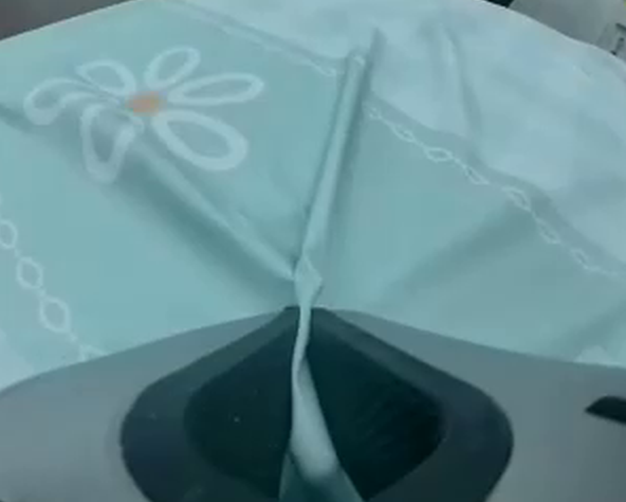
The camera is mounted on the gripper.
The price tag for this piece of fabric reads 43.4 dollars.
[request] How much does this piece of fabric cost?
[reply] 43.4 dollars
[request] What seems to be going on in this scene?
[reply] A gripper appears to be pinching and pulling up a piece of fabric.
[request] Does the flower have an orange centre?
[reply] yes, it does
[request] Depth reading at point <79, 30>? Answer in centimetres. Just the number.
[reply] 20.9
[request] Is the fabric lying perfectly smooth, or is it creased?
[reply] creased, with raised folds
[request] How far back from the lens is point <474, 153>? Answer in centimetres. Just the number.
[reply] 18.9
